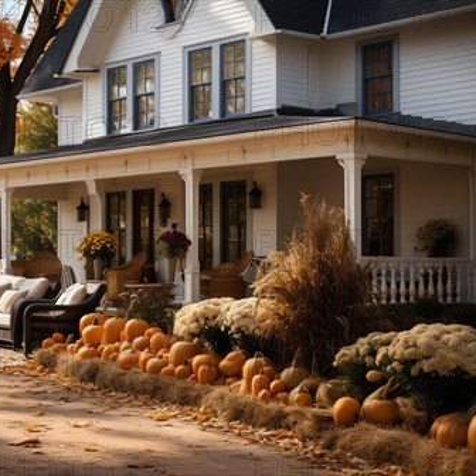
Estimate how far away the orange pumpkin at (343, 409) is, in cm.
773.4
